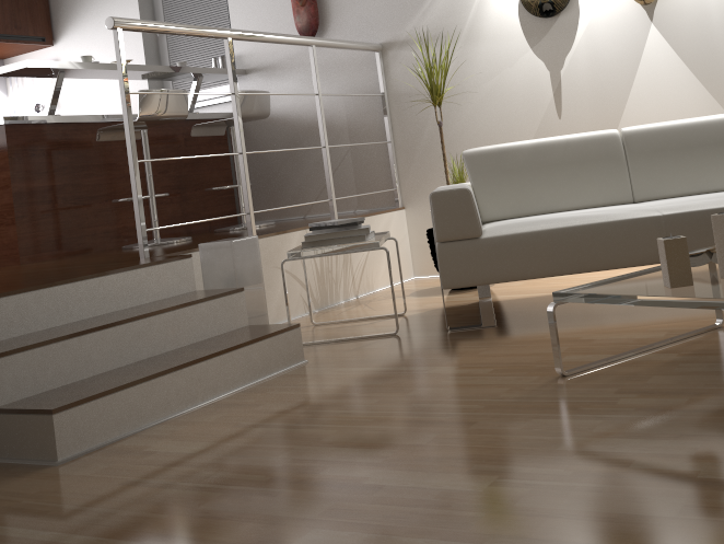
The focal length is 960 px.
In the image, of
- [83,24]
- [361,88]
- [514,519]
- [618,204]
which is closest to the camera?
[514,519]

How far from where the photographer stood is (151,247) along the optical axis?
5032 millimetres

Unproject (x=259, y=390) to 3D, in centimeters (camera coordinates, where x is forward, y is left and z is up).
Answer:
(336, 35, -39)

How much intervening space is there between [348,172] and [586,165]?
219 cm

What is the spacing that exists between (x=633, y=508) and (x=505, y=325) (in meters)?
2.12

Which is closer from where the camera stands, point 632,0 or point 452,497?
point 452,497

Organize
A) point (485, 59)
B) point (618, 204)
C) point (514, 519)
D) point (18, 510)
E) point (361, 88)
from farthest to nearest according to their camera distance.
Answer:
point (361, 88)
point (485, 59)
point (618, 204)
point (18, 510)
point (514, 519)

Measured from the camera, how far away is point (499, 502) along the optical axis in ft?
6.52

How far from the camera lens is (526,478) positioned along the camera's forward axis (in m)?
2.11

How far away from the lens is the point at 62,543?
210 centimetres

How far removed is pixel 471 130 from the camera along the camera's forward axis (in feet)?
18.8

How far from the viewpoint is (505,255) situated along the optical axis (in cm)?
380

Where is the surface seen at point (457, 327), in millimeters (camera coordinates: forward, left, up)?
(4037, -394, -223)

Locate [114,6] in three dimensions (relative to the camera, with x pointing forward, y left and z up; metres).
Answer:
(7.07, 1.89, 2.01)

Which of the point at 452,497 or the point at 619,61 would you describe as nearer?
the point at 452,497

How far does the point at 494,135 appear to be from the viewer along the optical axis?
5654 millimetres

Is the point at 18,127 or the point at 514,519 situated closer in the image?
the point at 514,519

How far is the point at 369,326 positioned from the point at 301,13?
8.60ft

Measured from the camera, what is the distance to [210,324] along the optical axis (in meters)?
3.68

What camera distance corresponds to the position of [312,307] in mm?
5123

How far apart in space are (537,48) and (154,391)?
3.33 m

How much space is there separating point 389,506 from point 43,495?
0.94 meters

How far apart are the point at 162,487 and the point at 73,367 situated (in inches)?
34.1
